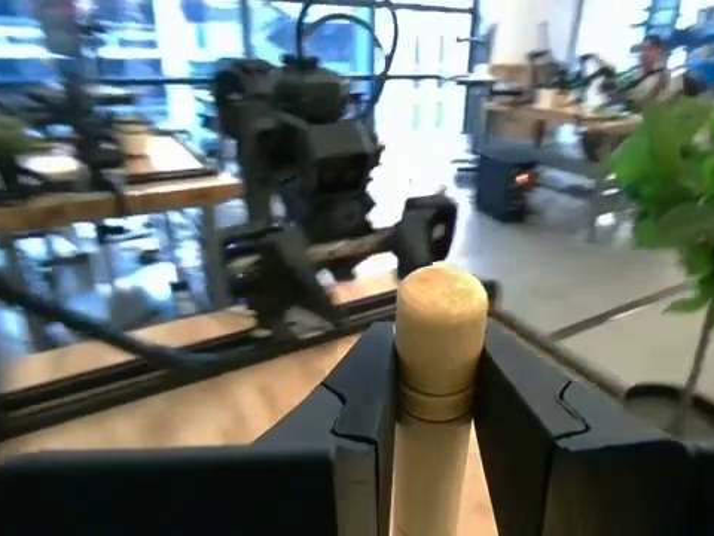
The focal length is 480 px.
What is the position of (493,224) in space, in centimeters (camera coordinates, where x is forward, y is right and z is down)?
(379.5, 109.2, -35.2)

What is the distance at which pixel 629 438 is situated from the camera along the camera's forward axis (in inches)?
2.27

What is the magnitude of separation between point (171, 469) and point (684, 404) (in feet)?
1.866

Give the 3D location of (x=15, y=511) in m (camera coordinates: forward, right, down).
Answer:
(0.036, -0.024, 0.017)

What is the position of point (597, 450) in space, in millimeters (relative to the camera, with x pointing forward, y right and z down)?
(56, 29, 22)

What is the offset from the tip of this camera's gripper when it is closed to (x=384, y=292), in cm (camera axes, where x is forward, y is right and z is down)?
(80.3, 3.4, 2.8)

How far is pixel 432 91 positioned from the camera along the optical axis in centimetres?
500.3

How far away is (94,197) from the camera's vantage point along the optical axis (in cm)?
149.8

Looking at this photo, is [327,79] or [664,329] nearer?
[327,79]

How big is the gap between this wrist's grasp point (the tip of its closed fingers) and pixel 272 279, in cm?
24.9

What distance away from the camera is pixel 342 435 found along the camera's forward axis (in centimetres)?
6.1

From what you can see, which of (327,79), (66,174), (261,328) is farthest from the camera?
(66,174)

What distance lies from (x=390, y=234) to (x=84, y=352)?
60.2 cm

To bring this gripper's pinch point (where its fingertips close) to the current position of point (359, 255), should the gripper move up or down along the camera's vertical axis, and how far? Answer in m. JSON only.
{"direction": "up", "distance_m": 0.027}

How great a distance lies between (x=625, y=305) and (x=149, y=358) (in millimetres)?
2630

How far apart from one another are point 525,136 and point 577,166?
581 millimetres

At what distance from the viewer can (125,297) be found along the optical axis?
2421mm

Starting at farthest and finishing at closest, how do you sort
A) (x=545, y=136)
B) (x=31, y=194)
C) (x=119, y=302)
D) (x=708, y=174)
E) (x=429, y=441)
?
(x=545, y=136), (x=119, y=302), (x=31, y=194), (x=708, y=174), (x=429, y=441)

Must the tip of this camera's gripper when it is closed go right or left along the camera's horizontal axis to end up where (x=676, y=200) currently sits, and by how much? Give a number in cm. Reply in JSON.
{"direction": "right", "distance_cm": 21.4}

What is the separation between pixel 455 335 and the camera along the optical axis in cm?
8.1

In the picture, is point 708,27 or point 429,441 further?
point 708,27

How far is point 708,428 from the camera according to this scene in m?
0.485

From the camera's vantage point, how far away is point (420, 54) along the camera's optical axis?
488.1 centimetres

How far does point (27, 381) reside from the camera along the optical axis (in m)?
0.706

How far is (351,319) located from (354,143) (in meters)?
0.514

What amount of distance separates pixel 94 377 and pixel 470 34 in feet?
16.208

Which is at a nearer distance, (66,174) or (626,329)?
(66,174)
